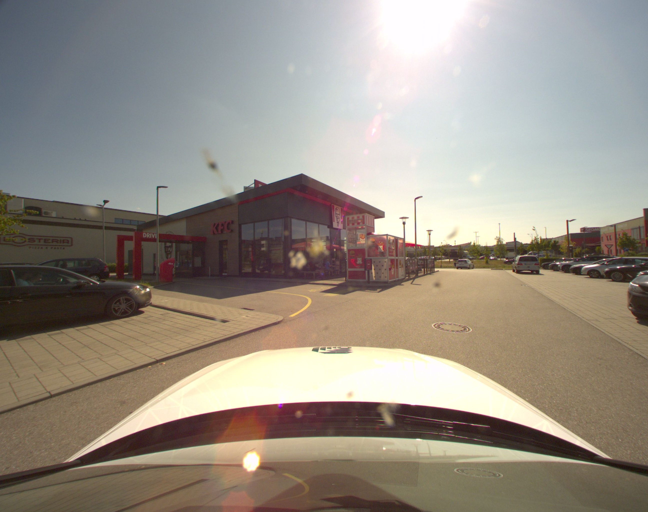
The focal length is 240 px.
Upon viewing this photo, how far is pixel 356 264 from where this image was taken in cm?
1365

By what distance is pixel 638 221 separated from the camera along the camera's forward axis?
227ft

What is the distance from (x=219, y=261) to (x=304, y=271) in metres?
7.20

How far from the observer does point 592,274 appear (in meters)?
17.6

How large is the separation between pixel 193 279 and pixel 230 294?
9.85 metres

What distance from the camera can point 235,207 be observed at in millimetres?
18982

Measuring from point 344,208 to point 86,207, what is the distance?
1525 inches

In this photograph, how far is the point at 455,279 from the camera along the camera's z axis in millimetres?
15665

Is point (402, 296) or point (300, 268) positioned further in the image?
point (300, 268)

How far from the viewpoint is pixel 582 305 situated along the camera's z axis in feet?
25.3

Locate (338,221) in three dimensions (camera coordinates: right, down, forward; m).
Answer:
(0.84, -2.85, 21.25)

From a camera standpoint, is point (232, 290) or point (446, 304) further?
point (232, 290)

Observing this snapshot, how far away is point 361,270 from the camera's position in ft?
44.1

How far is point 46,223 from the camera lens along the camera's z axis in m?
29.5

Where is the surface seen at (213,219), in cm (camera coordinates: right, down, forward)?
(-973, -296, 2056)

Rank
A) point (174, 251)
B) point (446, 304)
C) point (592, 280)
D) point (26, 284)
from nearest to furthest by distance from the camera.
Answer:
point (26, 284)
point (446, 304)
point (592, 280)
point (174, 251)

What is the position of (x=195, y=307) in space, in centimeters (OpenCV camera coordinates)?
(-402, 157, 735)

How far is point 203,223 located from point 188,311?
55.5 ft

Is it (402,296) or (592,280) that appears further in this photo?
(592,280)

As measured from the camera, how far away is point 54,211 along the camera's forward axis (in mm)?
32498

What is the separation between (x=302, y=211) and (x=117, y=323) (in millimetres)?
12828

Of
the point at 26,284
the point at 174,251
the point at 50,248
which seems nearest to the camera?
the point at 26,284

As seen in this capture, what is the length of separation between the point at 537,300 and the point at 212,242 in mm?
21240
